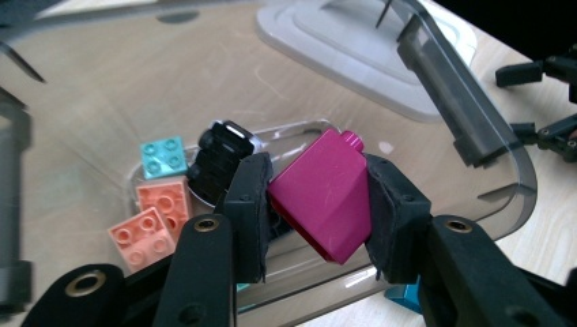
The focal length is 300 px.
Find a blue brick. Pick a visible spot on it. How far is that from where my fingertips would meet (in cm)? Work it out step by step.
Where the fingertips would meet: at (313, 183), depth ≈ 11.4 cm
Blue brick: at (162, 151), depth ≈ 23.2 cm
Forward = object depth - fingertip depth = 23.2 - 11.4 = 11.8 cm
Right of the fingertips ≈ -10.9 cm
Down from the fingertips ≈ -1.7 cm
Distance = √(forward² + right² + down²) = √(11.8² + (-10.9)² + (-1.7)²) = 16.2 cm
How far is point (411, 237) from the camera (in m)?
0.076
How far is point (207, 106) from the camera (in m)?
0.283
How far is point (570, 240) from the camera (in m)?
0.272
